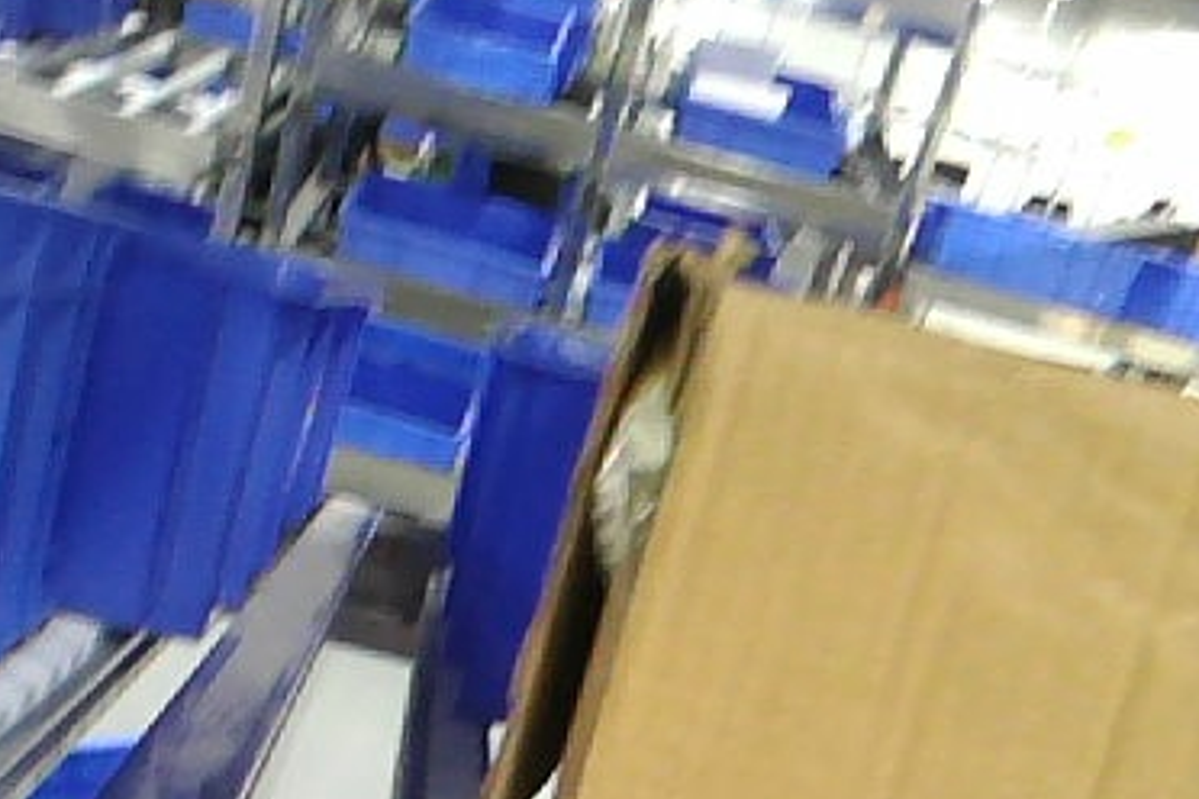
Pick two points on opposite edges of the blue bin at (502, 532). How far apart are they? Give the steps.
True span ≈ 15.9 cm
Edge pixels: (458, 698), (555, 334)
Apparent span = √((555 - 458)² + (698 - 334)²) = 377 px
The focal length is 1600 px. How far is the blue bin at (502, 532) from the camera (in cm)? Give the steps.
Distance from the camera = focal length · true span / apparent span = 1600 · 15.9 / 377 = 67.5 cm
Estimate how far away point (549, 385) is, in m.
0.641
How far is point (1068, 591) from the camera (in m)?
0.340
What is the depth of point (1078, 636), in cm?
34.0
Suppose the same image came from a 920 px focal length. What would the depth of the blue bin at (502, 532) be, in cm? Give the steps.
Distance from the camera = focal length · true span / apparent span = 920 · 15.9 / 377 = 38.8 cm
